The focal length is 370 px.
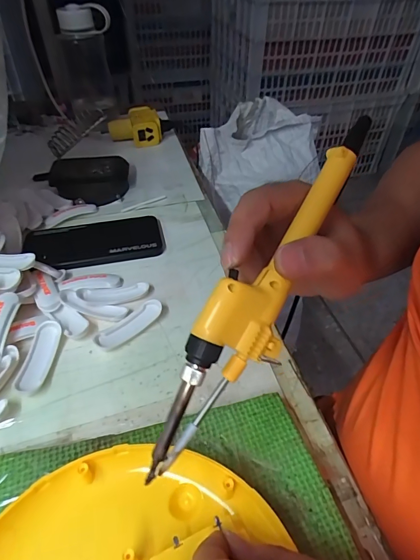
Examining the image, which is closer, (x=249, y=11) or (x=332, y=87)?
(x=249, y=11)

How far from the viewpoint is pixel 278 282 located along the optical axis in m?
0.204

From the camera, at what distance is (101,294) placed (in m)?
0.379

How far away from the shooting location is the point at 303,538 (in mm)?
222

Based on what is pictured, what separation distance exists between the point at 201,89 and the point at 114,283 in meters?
2.110

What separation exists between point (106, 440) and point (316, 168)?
67.4cm

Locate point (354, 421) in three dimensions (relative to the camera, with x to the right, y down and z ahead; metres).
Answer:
(0.114, 0.111, 0.290)

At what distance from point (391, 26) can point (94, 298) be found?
1.822m

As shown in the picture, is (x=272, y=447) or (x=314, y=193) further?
(x=272, y=447)

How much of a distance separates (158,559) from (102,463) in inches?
2.49

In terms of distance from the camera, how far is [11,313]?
33.2 centimetres

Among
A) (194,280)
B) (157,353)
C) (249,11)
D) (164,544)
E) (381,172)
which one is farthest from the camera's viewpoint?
(381,172)

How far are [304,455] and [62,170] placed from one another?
0.471 meters

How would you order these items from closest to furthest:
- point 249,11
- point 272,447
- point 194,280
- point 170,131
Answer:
point 272,447 < point 194,280 < point 170,131 < point 249,11

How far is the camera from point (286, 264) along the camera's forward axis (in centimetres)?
19.3

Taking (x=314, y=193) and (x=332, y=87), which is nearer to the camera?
(x=314, y=193)

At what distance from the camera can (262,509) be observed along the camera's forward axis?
21.1 centimetres

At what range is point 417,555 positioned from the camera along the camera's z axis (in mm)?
214

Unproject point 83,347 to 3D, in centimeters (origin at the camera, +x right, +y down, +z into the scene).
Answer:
(-11.7, 6.2, 34.1)

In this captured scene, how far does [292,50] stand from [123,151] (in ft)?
4.063

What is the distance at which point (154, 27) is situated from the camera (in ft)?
5.946

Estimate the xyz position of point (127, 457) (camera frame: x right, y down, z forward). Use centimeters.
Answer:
(-5.2, 11.2, 23.3)

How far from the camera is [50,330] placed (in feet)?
1.114
